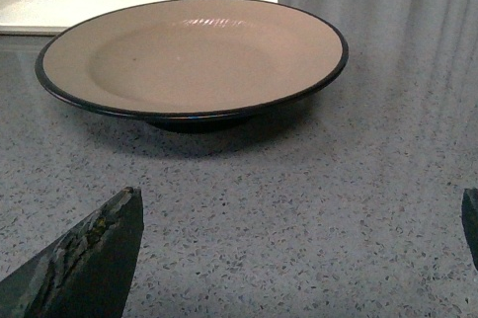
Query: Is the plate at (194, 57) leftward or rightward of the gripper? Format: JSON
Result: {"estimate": "left"}
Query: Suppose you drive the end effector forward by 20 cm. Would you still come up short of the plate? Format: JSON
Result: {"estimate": true}
